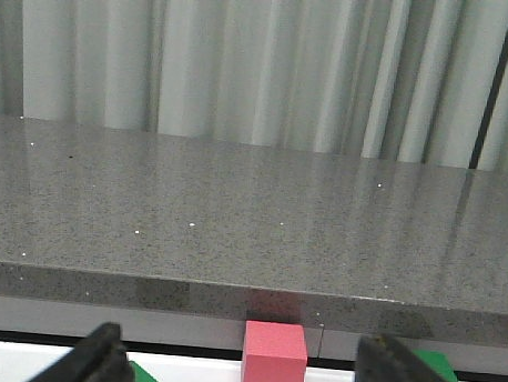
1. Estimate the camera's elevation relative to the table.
The camera is at 0.367 m.
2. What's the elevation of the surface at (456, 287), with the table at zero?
It's 0.091 m up.
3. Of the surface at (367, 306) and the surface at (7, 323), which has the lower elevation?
The surface at (7, 323) is lower.
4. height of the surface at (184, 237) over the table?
Its height is 0.092 m.
